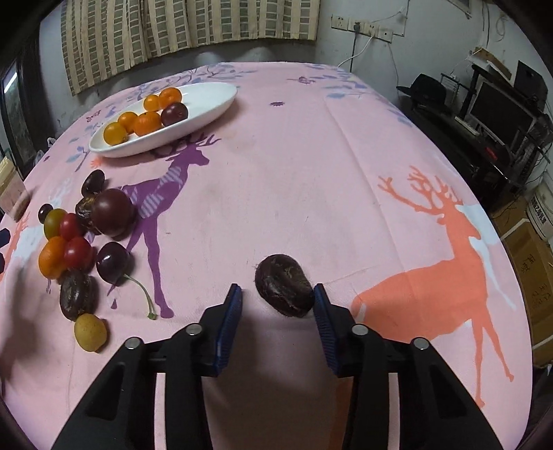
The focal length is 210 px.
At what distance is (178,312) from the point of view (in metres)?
0.117

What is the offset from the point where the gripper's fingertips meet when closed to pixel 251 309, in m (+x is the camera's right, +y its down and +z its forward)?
(-0.016, 0.007, -0.009)

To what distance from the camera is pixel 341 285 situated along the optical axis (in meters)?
0.127

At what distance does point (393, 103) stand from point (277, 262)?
4.323ft

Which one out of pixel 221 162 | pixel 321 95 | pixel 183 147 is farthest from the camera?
pixel 321 95

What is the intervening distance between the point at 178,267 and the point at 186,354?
0.279 feet

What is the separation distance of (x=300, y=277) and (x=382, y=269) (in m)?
0.062

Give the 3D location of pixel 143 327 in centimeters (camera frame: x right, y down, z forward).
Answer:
(-8.6, 5.9, 10.8)

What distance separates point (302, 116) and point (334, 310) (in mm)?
260

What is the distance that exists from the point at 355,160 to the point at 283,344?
0.181 meters

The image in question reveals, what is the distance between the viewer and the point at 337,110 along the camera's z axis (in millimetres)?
271

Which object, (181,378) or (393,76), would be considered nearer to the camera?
(181,378)

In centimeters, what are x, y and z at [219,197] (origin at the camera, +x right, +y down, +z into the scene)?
(-4.8, -3.2, 17.2)

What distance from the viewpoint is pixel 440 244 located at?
140 millimetres

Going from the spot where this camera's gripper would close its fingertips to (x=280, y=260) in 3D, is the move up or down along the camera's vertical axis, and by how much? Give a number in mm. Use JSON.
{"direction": "up", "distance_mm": 23}

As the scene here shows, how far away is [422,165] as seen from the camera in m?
0.195

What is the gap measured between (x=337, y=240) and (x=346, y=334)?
82 mm

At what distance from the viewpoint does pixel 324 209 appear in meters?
0.163

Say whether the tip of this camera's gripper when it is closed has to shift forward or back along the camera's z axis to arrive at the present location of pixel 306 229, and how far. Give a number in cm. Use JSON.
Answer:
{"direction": "forward", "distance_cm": 2.4}

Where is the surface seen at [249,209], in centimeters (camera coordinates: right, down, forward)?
(-2.2, -2.0, 16.4)

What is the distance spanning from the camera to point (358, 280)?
128 millimetres

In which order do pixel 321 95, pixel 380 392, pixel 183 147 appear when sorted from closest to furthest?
pixel 380 392
pixel 183 147
pixel 321 95

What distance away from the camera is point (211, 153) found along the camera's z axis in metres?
0.209

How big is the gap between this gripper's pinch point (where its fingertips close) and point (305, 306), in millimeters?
28

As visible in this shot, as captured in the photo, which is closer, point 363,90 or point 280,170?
point 280,170

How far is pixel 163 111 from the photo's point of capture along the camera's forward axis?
0.222m

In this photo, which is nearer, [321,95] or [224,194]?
[224,194]
